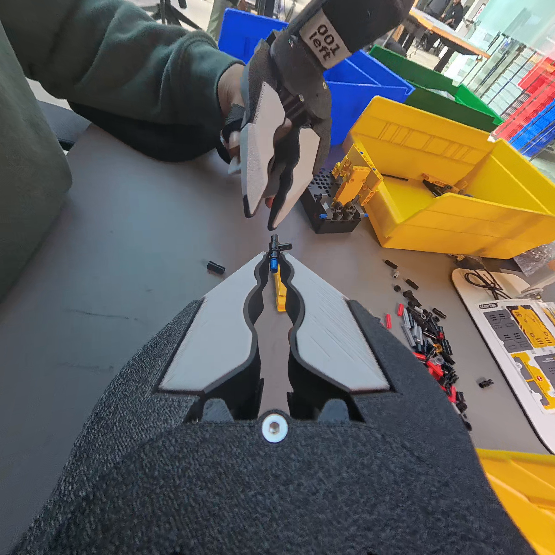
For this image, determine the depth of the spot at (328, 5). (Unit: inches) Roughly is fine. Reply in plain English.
6 in or so.
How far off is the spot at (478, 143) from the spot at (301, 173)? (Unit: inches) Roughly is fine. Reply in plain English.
Somewhere around 17 in.
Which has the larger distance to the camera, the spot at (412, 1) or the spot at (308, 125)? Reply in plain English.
the spot at (308, 125)
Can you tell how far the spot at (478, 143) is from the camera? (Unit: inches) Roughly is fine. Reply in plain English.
Depth: 16 in.
